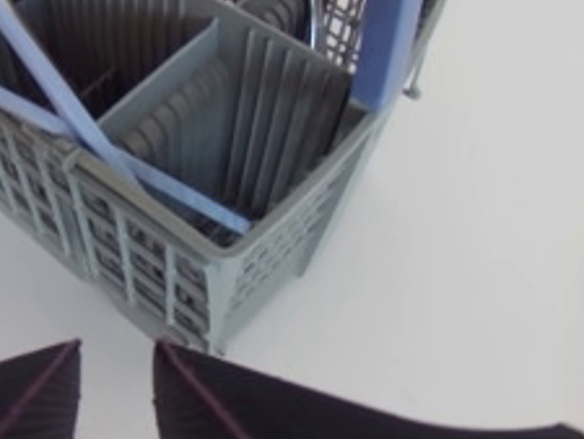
hey which is further back, the spot at pixel (535, 398) or the spot at pixel (219, 29)
The spot at pixel (535, 398).

hey which is further back, the spot at pixel (330, 172) or the spot at pixel (302, 154)
The spot at pixel (302, 154).

Please report the distance between the lens and the spot at pixel (375, 112). In inches, please. A rough figure will do.
7 inches.

Along the viewing direction, how far away is the spot at pixel (22, 170)? In inches, please. A rough figure will do.
7 inches.

Tell me the distance from the camera to the spot at pixel (149, 128). In inches, please. A rough figure will do.
7 inches.

Can you estimate how far the spot at pixel (535, 398) is from the spot at pixel (330, 172)? In inches, please. A rough figure will do.
7 inches.

